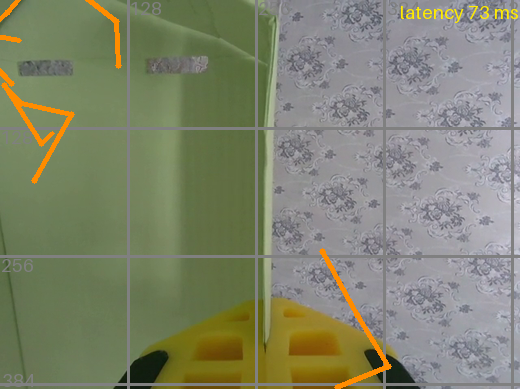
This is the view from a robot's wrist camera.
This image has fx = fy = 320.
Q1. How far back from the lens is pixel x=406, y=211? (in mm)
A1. Approximately 405 mm

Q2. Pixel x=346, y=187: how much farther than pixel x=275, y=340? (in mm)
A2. Approximately 357 mm

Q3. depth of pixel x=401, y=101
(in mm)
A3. Approximately 388 mm

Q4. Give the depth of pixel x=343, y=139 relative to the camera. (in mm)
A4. Approximately 415 mm

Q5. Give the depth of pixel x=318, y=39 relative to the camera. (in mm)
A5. Approximately 407 mm

